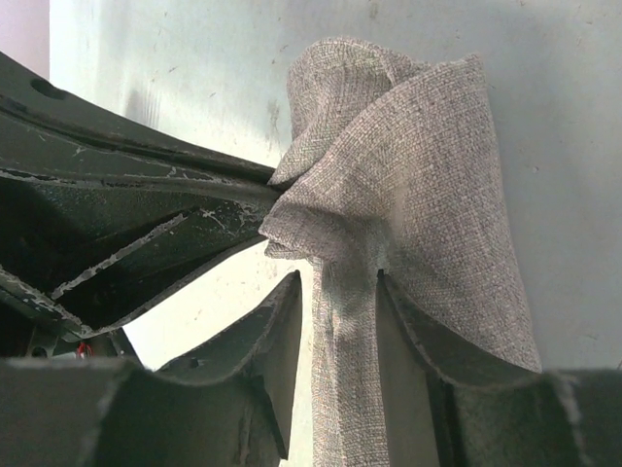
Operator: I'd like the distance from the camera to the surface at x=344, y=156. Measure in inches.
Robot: 4.6 in
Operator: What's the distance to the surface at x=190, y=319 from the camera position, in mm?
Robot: 302 mm
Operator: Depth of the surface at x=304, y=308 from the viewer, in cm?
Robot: 19.7 cm
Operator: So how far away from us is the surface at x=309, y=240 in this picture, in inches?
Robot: 5.4 in
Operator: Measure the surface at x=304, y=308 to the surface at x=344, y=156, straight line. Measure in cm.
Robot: 9.9 cm
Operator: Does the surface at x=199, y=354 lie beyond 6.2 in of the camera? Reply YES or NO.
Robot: NO
